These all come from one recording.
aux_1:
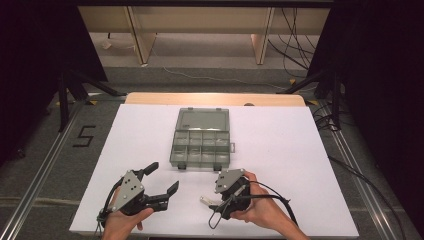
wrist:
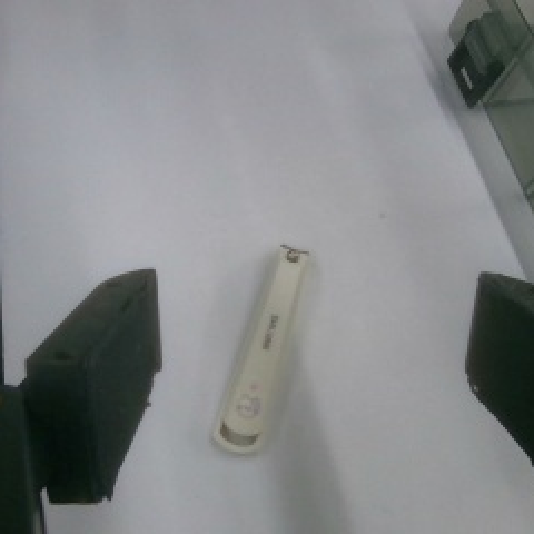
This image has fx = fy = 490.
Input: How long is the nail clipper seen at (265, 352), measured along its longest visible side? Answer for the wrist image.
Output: 6.9 cm.
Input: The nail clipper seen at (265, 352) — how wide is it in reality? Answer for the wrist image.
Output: 1.3 cm.
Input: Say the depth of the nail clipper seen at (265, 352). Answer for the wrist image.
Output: 15.7 cm.
